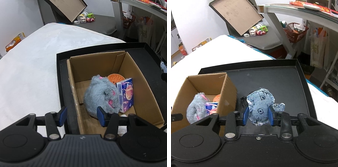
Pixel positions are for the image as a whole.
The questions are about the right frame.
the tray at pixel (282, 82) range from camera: 12 inches
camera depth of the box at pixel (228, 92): 9 inches
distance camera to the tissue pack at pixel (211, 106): 8 inches
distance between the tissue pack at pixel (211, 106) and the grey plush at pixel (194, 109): 2 inches
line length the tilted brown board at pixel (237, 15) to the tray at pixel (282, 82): 28 inches
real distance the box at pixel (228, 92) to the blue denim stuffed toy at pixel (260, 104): 5 inches
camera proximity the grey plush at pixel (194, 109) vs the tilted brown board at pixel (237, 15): the grey plush
